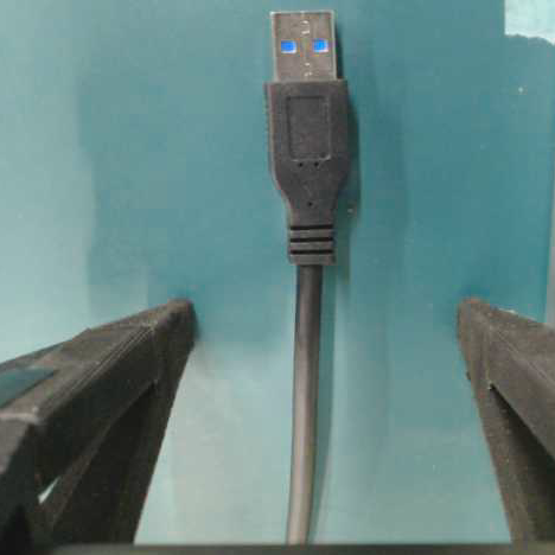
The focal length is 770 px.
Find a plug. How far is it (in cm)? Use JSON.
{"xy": [307, 97], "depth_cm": 14.2}
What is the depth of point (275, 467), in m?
0.180
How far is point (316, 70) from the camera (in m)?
0.142
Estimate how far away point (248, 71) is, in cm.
14.8
